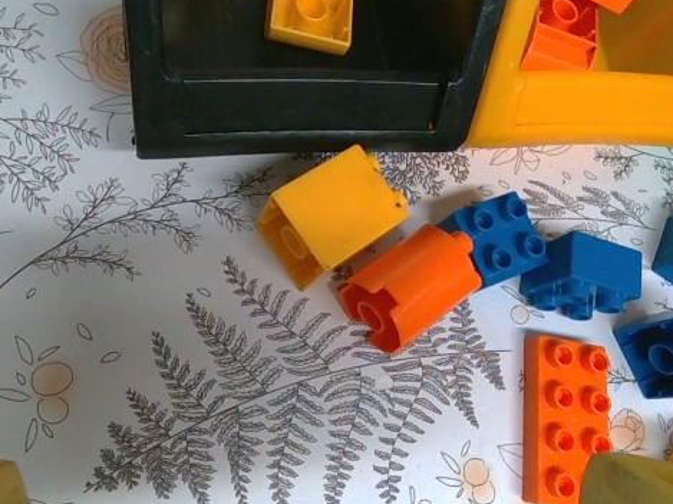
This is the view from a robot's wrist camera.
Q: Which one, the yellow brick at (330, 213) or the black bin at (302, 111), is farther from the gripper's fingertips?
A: The black bin.
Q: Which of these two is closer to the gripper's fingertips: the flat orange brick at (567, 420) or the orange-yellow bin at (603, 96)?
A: The flat orange brick.
